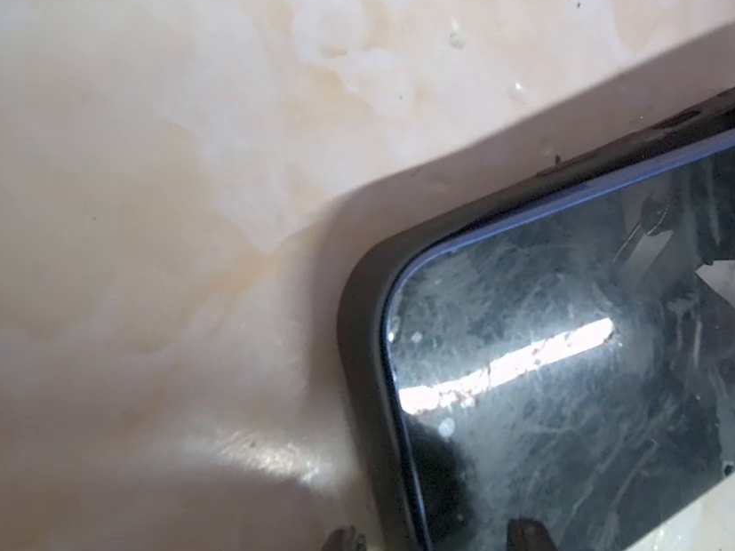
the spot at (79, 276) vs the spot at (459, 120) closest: spot at (79, 276)
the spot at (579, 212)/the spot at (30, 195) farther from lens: spot at (579, 212)
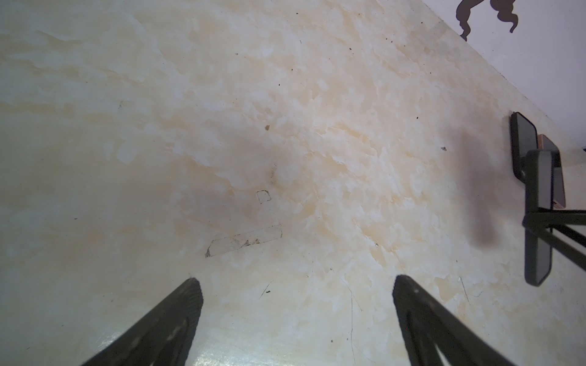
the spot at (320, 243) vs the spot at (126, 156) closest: spot at (126, 156)
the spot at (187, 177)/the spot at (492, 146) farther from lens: spot at (492, 146)
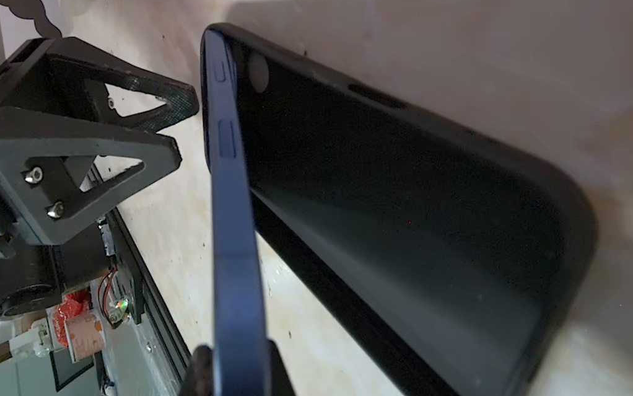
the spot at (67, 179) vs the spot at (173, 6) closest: spot at (67, 179)
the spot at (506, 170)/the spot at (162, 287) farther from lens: spot at (162, 287)
